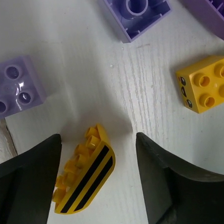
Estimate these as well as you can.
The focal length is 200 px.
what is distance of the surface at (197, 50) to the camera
15.0 centimetres
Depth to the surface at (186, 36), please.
14.5 centimetres
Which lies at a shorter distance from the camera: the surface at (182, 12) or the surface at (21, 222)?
The surface at (21, 222)
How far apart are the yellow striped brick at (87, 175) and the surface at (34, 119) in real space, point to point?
5.8 centimetres
